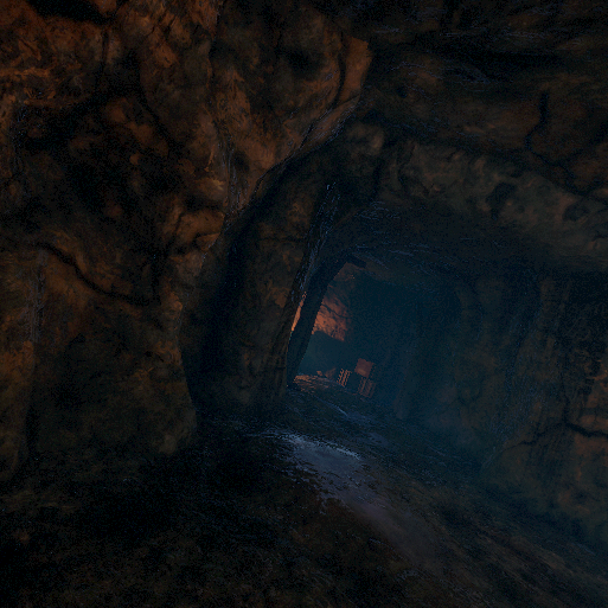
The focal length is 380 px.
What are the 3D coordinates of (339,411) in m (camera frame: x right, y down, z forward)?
(0.86, 2.69, 9.44)

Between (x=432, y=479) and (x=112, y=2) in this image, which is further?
(x=432, y=479)

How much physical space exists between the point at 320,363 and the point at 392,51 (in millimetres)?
12480

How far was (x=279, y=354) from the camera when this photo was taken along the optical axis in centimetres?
684

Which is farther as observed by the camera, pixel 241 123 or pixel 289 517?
pixel 241 123

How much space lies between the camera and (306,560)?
2.86 meters

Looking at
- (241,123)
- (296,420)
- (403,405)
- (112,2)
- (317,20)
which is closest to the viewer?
(112,2)

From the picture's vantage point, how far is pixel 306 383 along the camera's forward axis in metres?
12.2

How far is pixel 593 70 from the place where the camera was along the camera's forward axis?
4.14 metres

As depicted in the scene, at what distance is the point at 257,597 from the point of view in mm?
2283

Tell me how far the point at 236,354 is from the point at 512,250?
18.8ft

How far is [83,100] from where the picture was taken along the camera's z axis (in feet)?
10.5

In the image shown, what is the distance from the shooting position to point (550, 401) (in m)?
7.03

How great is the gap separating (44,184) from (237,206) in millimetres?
2097

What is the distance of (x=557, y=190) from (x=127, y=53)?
644 cm

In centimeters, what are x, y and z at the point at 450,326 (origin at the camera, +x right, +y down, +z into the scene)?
(462, 73, 1235)

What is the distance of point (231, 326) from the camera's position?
20.0ft

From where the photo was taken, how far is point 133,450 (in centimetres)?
346

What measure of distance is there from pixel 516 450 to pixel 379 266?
6.92 metres

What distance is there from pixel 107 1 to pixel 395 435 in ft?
28.9

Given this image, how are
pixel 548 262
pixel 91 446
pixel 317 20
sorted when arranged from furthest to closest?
pixel 548 262 → pixel 317 20 → pixel 91 446

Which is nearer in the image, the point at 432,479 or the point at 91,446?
the point at 91,446

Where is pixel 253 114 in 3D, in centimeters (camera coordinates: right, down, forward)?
(-62, -228, 457)
